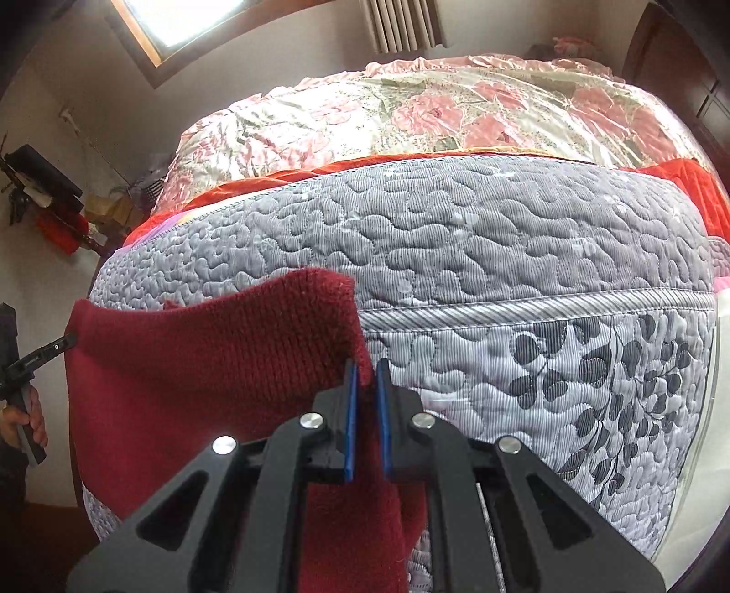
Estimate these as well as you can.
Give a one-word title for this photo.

Laundry

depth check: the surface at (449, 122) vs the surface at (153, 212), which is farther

surface at (153, 212)

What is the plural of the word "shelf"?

The plural is "shelves".

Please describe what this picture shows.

Two grippers hold a dark red knitted garment over a bed with a grey quilted cover and floral bedding behind it.

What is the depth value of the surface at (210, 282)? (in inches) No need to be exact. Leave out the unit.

10

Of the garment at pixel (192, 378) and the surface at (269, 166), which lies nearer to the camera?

garment at pixel (192, 378)

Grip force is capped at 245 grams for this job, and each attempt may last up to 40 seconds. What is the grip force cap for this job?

The grip force is capped at 245 grams.

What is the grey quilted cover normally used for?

It is normally used to cover a bed and keep people warm or comfortable.

